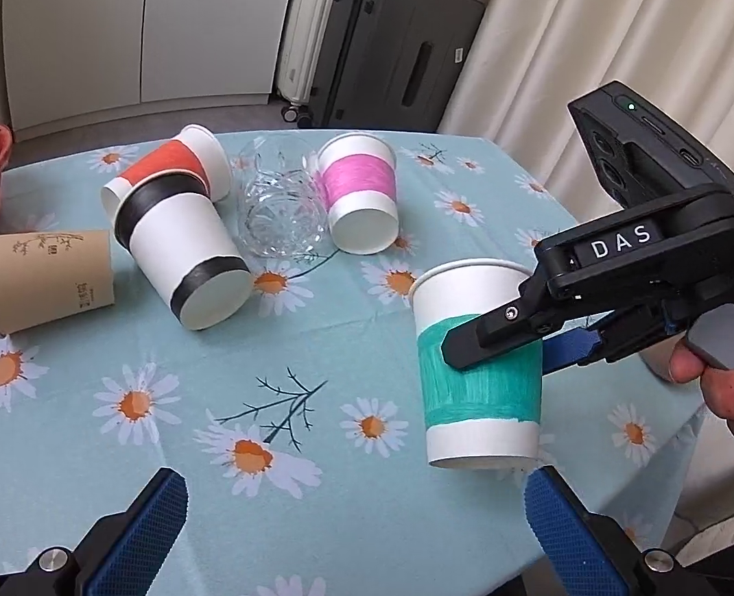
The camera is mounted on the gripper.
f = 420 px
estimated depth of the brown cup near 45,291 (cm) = 20.2
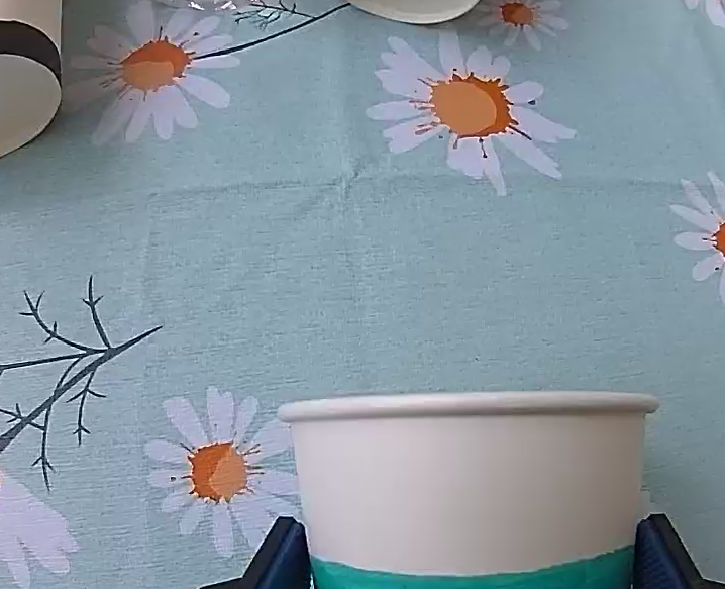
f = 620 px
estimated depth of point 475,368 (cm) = 16.5
